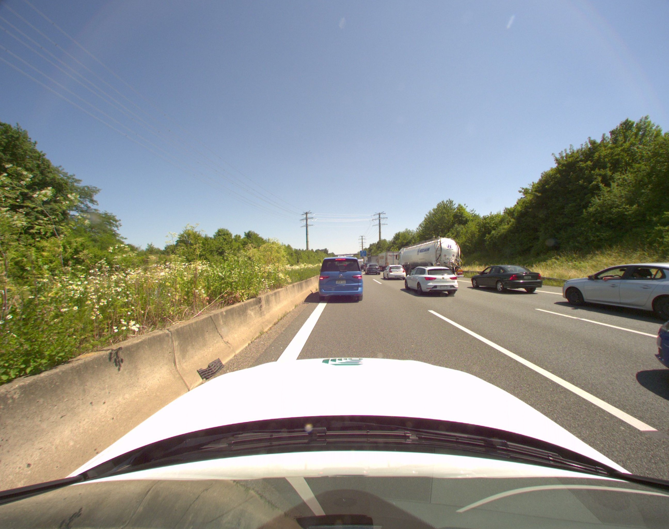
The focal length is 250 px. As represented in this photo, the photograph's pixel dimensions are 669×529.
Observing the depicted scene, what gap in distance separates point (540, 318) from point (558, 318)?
412 mm

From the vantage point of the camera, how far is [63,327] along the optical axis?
2.21 metres

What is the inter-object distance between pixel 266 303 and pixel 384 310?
13.0 feet

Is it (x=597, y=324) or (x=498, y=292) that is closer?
(x=597, y=324)

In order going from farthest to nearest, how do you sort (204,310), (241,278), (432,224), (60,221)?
(432,224) > (241,278) > (204,310) > (60,221)

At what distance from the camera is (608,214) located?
20204mm

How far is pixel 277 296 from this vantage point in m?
7.45

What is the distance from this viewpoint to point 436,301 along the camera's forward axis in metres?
10.2

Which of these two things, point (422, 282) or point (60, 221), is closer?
point (60, 221)

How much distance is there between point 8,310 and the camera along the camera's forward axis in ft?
7.36

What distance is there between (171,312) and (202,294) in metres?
0.87

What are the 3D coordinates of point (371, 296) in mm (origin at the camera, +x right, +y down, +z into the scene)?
(1544, 1598, 11965)

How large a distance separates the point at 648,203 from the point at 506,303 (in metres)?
19.5

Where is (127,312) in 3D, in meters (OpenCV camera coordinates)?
(-2.47, 0.57, 2.93)

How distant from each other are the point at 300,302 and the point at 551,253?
25.5 metres

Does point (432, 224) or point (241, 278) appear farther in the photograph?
point (432, 224)

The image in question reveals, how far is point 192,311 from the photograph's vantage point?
13.3 feet

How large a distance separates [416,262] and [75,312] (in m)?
27.8

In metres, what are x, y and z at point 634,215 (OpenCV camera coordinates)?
(21.85, -3.44, 18.52)

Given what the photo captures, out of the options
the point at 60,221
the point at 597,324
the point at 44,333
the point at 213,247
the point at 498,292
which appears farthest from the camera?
the point at 213,247

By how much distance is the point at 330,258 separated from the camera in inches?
403

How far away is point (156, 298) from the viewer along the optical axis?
369 cm

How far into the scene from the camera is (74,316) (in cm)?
242
